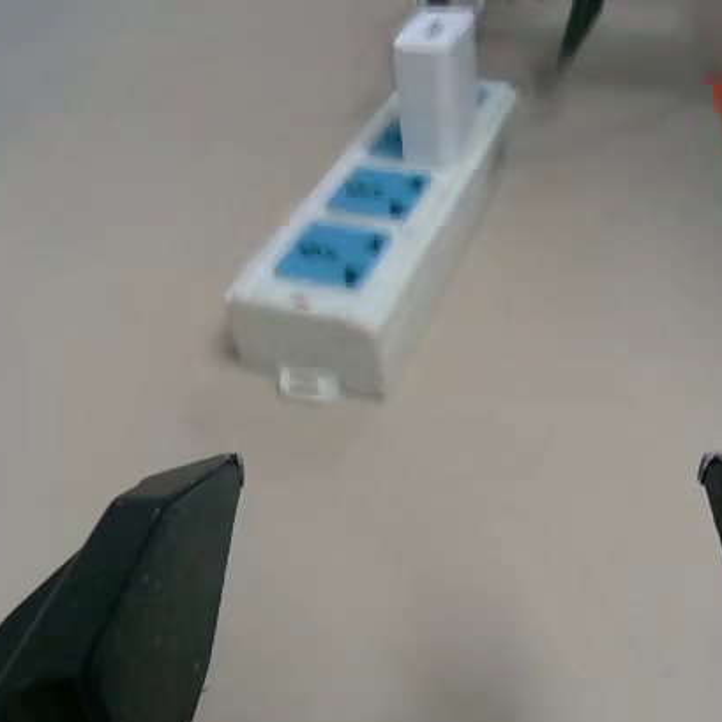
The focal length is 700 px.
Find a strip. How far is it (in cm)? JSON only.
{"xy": [366, 246], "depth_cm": 24.4}
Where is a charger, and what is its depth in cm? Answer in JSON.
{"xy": [435, 80], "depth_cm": 25.0}
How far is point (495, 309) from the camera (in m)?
0.268
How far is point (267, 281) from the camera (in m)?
0.236
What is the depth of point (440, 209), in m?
0.256
